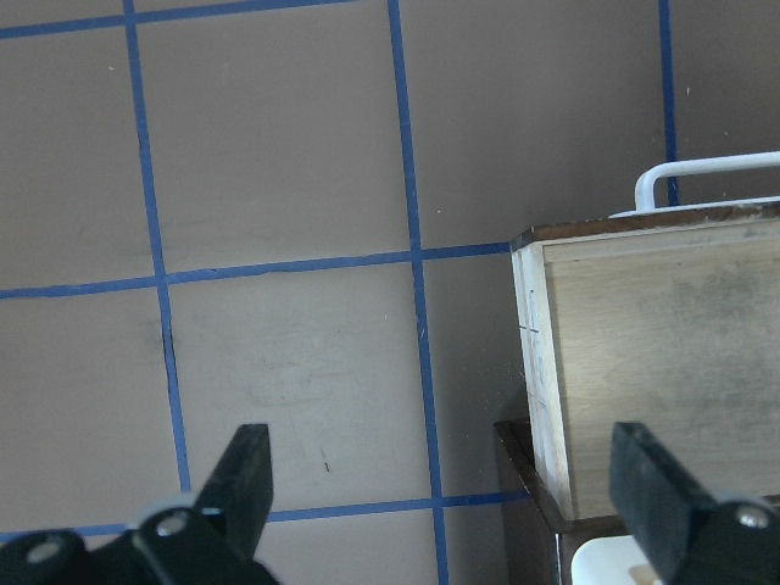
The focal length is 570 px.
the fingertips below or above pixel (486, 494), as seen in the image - above
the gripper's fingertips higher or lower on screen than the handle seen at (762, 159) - lower
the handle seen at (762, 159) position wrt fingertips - 0.220 m right, 0.079 m up and 0.238 m forward
